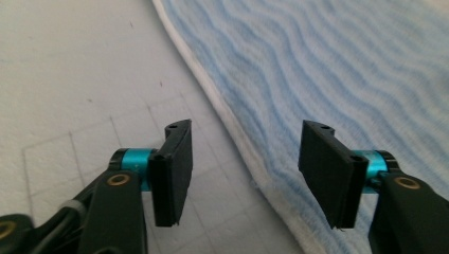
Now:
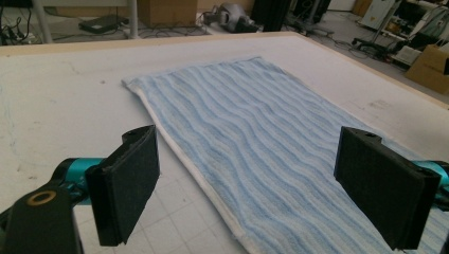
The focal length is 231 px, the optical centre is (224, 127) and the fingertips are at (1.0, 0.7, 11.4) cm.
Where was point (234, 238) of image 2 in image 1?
[255, 186]
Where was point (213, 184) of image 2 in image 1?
[232, 106]
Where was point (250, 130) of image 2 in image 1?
[297, 33]
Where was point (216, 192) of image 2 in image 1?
[236, 117]
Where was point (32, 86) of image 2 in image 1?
out of view
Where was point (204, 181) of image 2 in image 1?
[220, 100]
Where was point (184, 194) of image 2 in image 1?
[190, 115]
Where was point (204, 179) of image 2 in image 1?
[221, 97]
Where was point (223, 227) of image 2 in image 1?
[241, 167]
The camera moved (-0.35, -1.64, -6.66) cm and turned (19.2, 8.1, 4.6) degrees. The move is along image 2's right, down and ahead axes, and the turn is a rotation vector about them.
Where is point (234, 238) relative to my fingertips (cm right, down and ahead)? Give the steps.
Match in image 1: (255, 186)
Lens distortion: small
Corrected for the turn = (255, 186) rotated by (-19.2, -8.1, -4.6) degrees = (233, 277)
Disparity in y = 277 − 238 = 39 px
Pixels from centre = 277 − 127 = 150 px
Depth = (focal length × move down − pixels from centre × move ahead) ÷ disparity = (231 × (-1.64) − 150 × (-6.66)) ÷ 39 = (-378.84 − (-999)) ÷ 39 = 620.16 ÷ 39 = 15.9 cm
Right of the camera ≈ 0.7 cm
Down from the camera ≈ 7.8 cm
From the fingertips = (right, down, depth) − fingertips = (0.7, 7.8, 15.9) − (1.0, 0.7, 11.4) = (-0.3, 7.1, 4.5) cm
Between the fingers? no
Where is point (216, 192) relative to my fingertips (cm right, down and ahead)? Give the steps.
Match in image 1: (236, 117)
Lens distortion: small
Corrected for the turn = (236, 117) rotated by (-19.2, -8.1, -4.6) degrees = (205, 197)
Disparity in x = 205 − 216 = -11 px
Pixels from centre = 205 − 224 = -19 px
Depth = (focal length × move right − pixels from centre × move ahead) ÷ disparity = (231 × (-0.35) − (-19) × (-6.66)) ÷ (-11) = (-80.85 − 126.54) ÷ (-11) = -207.39 ÷ (-11) = 18.9 cm
Right of the camera = (x − centre x) × depth ÷ focal length = (216 − 224) × 18.9 ÷ 231 = -0.7 cm
Down from the camera = (y − centre y) × depth ÷ focal length = (192 − 127) × 18.9 ÷ 231 = 5.3 cm
From the fingertips = (right, down, depth) − fingertips = (-0.7, 5.3, 18.9) − (1.0, 0.7, 11.4) = (-1.7, 4.6, 7.5) cm
Between the fingers? no
